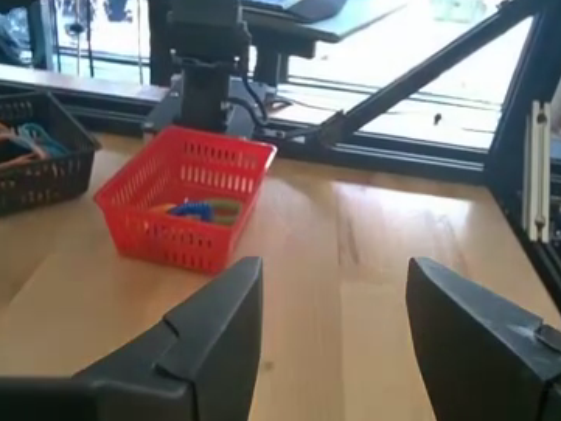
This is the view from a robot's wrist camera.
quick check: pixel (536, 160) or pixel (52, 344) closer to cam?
It's pixel (52, 344).
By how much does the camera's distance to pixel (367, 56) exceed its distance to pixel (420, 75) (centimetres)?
It's 262.4 cm deeper.
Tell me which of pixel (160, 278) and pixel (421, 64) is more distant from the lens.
Pixel (421, 64), by depth.
